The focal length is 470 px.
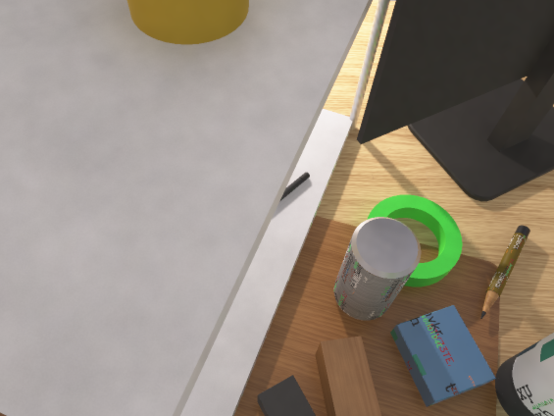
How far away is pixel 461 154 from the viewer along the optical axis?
65.9cm

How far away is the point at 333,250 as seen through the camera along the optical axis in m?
0.58

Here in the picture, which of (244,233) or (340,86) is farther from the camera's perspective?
(340,86)

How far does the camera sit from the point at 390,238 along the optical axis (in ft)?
1.48

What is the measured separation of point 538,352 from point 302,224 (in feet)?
0.90

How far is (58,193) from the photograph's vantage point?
27.5 cm

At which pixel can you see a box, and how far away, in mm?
(441, 355), 488 mm

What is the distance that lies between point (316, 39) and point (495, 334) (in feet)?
1.26

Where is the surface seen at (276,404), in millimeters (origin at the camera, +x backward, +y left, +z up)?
(-449, 1, -187)

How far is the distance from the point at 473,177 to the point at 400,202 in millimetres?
123

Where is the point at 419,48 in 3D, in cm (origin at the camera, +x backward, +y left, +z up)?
(-42.6, -12.7, 14.3)

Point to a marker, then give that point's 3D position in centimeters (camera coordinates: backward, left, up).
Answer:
(505, 267), at (-56.0, -26.8, -7.0)

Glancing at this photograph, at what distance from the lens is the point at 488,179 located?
0.64m

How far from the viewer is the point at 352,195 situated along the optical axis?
2.054 ft

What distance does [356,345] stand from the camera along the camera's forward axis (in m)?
0.47

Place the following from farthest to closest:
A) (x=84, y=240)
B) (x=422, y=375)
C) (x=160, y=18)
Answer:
(x=422, y=375)
(x=160, y=18)
(x=84, y=240)

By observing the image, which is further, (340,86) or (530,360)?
(340,86)

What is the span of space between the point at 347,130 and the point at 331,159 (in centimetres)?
5.8

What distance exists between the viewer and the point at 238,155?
296 millimetres
